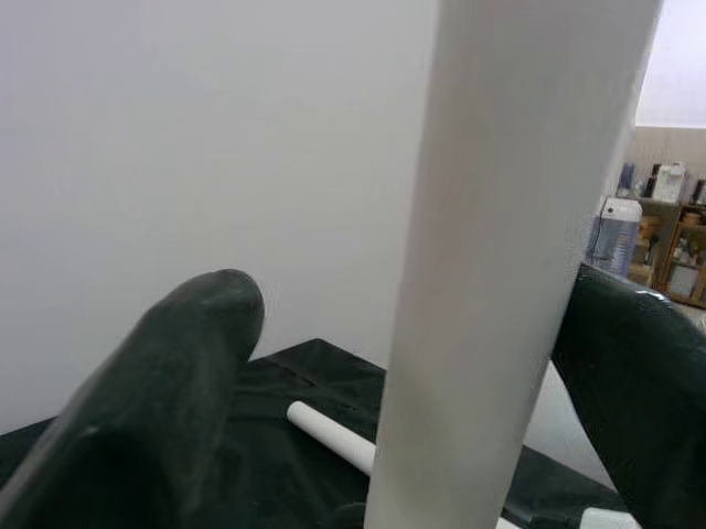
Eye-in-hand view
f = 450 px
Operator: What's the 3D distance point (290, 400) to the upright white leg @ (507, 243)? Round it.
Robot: around 51 centimeters
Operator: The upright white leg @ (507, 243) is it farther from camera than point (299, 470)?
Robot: no
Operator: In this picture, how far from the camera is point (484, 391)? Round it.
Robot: around 8 centimeters
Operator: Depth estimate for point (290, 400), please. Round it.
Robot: around 54 centimeters
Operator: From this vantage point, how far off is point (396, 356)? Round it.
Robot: around 8 centimeters
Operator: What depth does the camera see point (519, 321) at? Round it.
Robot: around 7 centimeters
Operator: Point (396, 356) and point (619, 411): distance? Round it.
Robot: around 4 centimeters
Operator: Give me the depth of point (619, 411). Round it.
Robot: around 7 centimeters
